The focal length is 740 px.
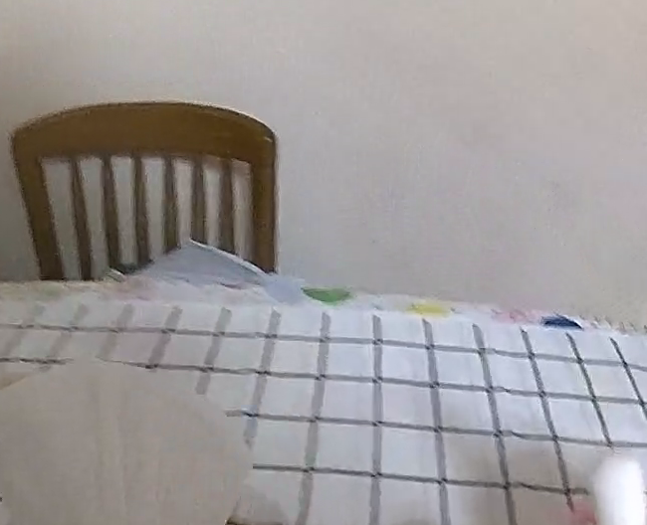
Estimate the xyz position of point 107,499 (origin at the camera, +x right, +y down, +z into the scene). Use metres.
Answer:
(-0.043, 0.047, 0.139)

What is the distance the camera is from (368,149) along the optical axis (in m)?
1.241

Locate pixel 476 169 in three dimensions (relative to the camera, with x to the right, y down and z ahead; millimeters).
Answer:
(264, -166, 1255)

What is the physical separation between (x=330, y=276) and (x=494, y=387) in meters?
0.849

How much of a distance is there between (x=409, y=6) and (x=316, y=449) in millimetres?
907

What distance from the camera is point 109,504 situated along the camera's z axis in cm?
13.8

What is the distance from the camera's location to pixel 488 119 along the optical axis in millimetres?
1224

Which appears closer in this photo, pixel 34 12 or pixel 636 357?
pixel 636 357

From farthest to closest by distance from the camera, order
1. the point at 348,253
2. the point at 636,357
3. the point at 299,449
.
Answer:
the point at 348,253, the point at 636,357, the point at 299,449

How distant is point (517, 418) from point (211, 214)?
0.813 m

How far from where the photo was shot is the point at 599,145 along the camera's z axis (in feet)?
4.064

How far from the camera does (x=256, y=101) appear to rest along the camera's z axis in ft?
3.957

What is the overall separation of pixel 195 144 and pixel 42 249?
14.16 inches

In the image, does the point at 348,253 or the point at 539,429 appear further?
the point at 348,253

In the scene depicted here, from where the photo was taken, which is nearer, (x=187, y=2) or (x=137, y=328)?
(x=137, y=328)

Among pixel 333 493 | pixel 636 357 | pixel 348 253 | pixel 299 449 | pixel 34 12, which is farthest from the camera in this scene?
pixel 348 253

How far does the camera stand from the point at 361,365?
0.507m

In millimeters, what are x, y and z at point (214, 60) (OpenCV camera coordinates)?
(-161, -334, 1178)

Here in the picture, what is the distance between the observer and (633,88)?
3.920 feet

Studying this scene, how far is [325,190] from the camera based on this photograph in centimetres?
126.9

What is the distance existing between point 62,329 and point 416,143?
0.823 meters

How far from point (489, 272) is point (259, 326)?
85.6cm

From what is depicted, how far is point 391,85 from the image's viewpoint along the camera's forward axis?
1199mm
